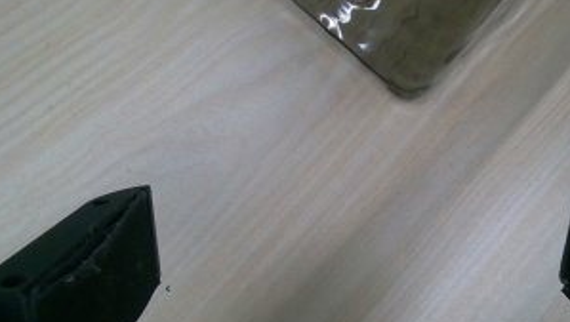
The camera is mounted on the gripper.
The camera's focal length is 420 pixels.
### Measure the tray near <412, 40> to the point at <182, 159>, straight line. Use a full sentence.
The Euclidean distance from the tray near <412, 40> to the point at <182, 159> measures 94 mm.

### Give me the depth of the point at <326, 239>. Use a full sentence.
The distance between the lens and the point at <326, 239> is 153 mm.

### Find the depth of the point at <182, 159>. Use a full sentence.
The range from the camera to the point at <182, 159> is 162 mm.

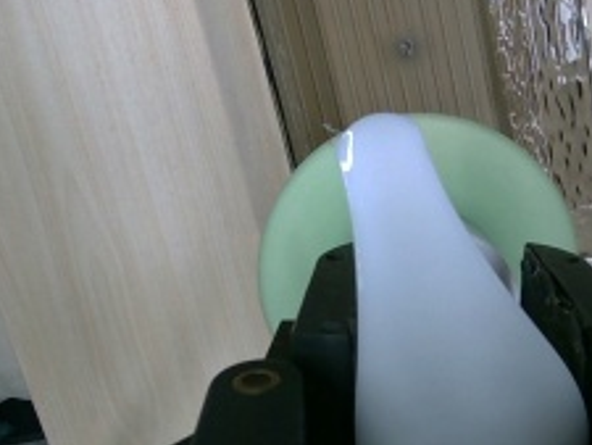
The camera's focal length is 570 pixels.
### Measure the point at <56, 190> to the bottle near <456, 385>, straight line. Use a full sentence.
The Euclidean distance from the point at <56, 190> to the bottle near <456, 385> measures 337 mm.

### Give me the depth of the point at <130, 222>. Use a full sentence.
The distance between the lens and the point at <130, 222> is 366 mm.

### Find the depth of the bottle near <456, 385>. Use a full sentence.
The range from the camera to the bottle near <456, 385> is 71 mm.

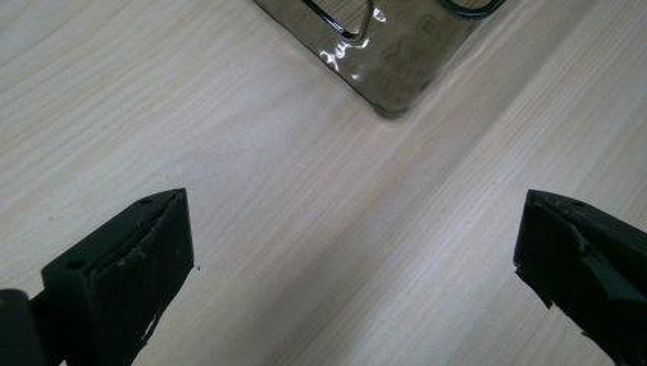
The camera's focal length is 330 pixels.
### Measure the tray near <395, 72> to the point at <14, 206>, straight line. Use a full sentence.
The Euclidean distance from the tray near <395, 72> to the point at <14, 206> measures 176 mm.

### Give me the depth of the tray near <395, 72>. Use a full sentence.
The distance between the lens and the tray near <395, 72> is 140 mm.

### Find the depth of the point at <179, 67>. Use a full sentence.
The range from the camera to the point at <179, 67> is 169 mm.

